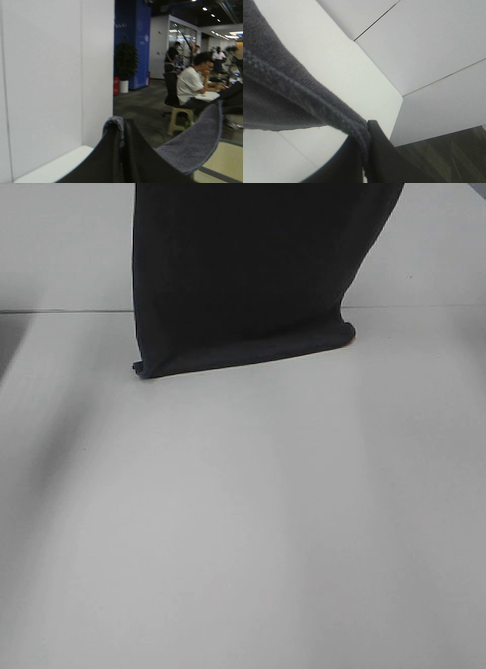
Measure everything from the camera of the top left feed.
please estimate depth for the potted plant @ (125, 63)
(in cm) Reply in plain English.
The range from the camera to the potted plant @ (125, 63) is 589.2 cm.

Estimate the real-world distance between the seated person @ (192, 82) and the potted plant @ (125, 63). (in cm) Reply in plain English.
The vector from the seated person @ (192, 82) to the potted plant @ (125, 63) has a length of 334.2 cm.

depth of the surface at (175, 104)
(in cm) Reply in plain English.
The surface at (175, 104) has a depth from the camera of 307.5 cm.

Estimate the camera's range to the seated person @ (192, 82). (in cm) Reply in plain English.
The seated person @ (192, 82) is at a depth of 273.5 cm.

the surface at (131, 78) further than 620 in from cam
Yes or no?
No

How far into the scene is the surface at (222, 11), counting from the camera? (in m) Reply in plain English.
In camera coordinates, the surface at (222, 11) has a depth of 6.356 m.

